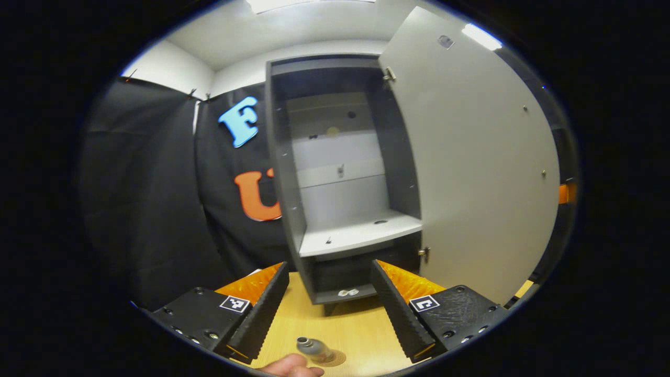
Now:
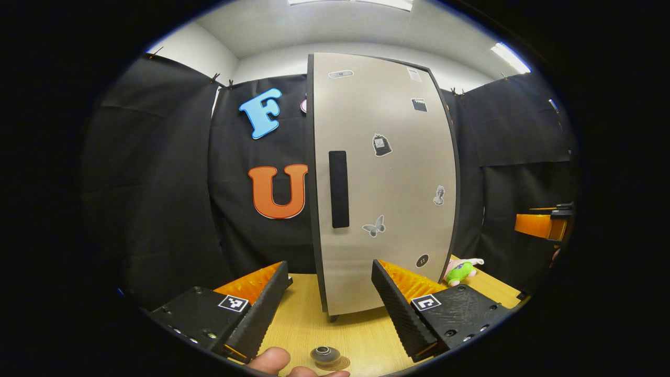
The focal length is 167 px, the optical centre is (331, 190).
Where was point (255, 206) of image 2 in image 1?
[245, 210]
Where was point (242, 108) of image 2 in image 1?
[221, 119]
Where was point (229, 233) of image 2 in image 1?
[225, 239]
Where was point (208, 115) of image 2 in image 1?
[190, 130]
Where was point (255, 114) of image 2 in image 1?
[234, 124]
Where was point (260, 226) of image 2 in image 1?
[252, 230]
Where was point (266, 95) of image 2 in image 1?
[242, 104]
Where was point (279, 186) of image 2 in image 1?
[265, 189]
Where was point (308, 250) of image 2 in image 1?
hidden
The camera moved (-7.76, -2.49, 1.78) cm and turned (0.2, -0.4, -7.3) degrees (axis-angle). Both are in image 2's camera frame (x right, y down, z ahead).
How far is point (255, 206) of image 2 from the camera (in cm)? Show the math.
Match in image 1: (245, 210)
Lens distortion: too large to triangulate
Depth by eye ≈ 77.8 cm
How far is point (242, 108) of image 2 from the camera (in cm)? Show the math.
Match in image 1: (221, 119)
Lens distortion: too large to triangulate
Depth by eye ≈ 76.7 cm
